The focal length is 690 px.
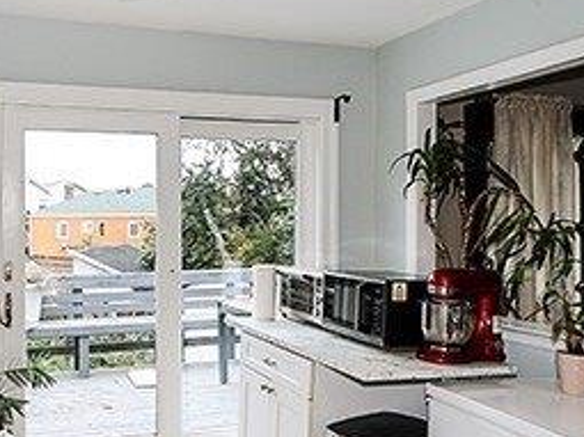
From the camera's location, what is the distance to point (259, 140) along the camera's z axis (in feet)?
12.8

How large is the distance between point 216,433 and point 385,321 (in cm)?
141

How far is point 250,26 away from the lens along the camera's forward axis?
3561 millimetres

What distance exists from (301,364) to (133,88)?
1666mm

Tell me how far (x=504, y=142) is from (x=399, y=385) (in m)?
1.57

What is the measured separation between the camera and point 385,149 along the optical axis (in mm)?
3978

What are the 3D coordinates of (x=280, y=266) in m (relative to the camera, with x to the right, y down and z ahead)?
(-0.08, 0.27, 3.82)

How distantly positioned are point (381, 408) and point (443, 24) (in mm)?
1916

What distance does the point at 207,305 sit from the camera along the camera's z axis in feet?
12.2

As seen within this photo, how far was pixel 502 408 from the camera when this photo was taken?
7.19 ft

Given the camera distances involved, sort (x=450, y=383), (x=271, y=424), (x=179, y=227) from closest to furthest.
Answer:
1. (x=450, y=383)
2. (x=271, y=424)
3. (x=179, y=227)

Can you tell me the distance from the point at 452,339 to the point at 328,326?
0.65 m

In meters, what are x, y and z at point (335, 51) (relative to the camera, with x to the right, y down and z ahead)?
(0.23, -0.94, 3.99)

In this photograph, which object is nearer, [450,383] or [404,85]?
[450,383]

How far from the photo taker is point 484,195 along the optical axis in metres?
3.49

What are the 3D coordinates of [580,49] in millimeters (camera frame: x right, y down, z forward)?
(1064, -634, 2794)

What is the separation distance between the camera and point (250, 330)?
10.7 feet

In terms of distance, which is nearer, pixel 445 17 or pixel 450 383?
pixel 450 383

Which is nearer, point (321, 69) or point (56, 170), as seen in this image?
point (56, 170)

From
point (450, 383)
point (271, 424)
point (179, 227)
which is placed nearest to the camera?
point (450, 383)

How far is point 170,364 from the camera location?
141 inches

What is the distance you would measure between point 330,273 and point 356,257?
2.43 feet

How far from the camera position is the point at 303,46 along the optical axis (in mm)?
3901
